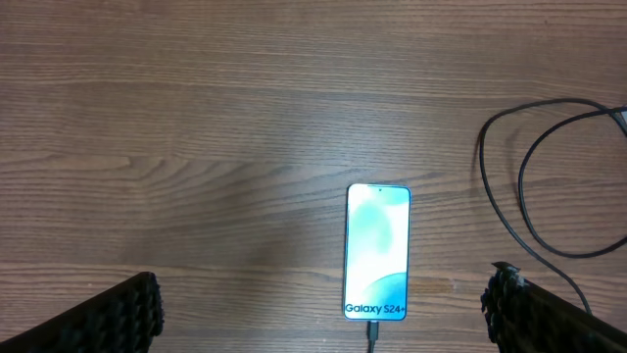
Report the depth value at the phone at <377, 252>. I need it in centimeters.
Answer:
37.2 cm
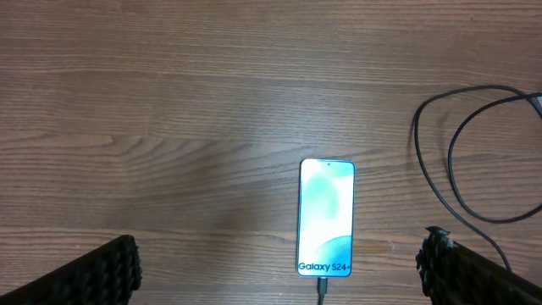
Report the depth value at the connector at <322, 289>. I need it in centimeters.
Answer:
37.3 cm
